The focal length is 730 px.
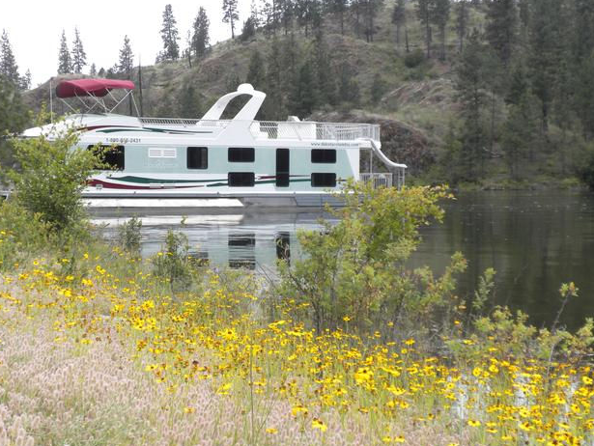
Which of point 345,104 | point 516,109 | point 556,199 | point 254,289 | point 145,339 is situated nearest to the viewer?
point 145,339

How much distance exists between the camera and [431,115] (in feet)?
228

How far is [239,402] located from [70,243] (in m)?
7.11

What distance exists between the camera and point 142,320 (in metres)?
5.60

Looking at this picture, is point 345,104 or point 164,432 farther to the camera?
point 345,104

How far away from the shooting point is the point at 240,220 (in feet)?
83.5

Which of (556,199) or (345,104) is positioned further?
(345,104)

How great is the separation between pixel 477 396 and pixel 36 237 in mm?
6443

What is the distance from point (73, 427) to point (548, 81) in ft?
230

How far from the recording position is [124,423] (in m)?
3.24

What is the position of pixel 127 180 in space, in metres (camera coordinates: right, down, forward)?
(-6.15, -1.56, 26.22)

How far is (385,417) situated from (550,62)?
228 ft

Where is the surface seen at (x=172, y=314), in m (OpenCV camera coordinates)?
(-1.19, 0.87, 6.90)

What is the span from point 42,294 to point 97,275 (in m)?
2.95

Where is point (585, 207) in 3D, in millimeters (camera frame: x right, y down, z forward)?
(13835, -770, 35056)

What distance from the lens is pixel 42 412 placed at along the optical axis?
3284mm

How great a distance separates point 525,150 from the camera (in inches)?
2345

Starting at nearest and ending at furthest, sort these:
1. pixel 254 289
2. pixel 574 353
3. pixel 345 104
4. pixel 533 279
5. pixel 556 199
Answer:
pixel 574 353 < pixel 254 289 < pixel 533 279 < pixel 556 199 < pixel 345 104

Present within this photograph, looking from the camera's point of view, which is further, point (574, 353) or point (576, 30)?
point (576, 30)

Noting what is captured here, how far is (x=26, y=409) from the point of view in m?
3.28

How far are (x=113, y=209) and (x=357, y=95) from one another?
52705 mm

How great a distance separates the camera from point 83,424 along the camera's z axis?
10.4ft

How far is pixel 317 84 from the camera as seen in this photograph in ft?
236
